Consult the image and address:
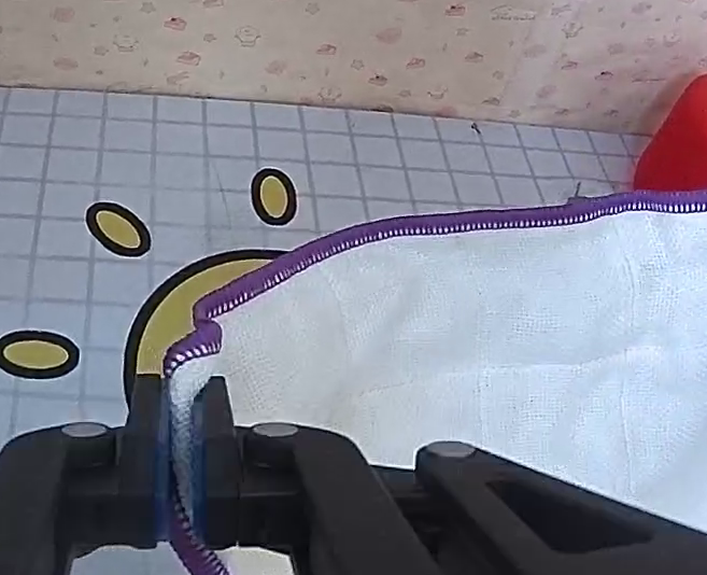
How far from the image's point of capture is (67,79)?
36.9 centimetres

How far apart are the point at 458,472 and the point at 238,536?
3.0cm

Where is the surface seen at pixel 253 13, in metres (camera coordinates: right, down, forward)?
(-0.044, -0.127, 0.356)

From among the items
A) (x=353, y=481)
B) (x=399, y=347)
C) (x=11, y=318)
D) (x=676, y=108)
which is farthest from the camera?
(x=676, y=108)

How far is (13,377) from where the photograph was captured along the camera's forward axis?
28.1cm

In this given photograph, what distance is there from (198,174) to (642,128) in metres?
0.28

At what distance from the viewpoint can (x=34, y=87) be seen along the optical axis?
0.37 m

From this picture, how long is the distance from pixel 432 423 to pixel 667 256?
3.23 inches

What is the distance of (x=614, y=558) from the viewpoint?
0.244 feet

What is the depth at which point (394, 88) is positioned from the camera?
41.1cm

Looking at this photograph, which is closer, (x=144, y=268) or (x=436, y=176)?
(x=144, y=268)

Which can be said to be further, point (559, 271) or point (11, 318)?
point (11, 318)

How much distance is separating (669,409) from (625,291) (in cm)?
3.5

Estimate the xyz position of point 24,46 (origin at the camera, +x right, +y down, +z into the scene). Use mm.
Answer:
(-155, -115, 346)

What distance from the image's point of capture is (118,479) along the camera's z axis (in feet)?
0.33

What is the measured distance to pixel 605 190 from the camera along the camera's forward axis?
1.400 ft

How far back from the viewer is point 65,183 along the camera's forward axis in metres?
0.34

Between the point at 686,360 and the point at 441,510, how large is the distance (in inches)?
5.67

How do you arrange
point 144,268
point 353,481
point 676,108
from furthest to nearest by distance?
point 676,108, point 144,268, point 353,481

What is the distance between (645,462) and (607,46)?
270 mm

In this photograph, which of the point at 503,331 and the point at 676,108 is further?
the point at 676,108

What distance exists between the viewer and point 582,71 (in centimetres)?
41.6

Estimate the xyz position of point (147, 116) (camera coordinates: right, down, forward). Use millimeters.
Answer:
(-99, -83, 374)
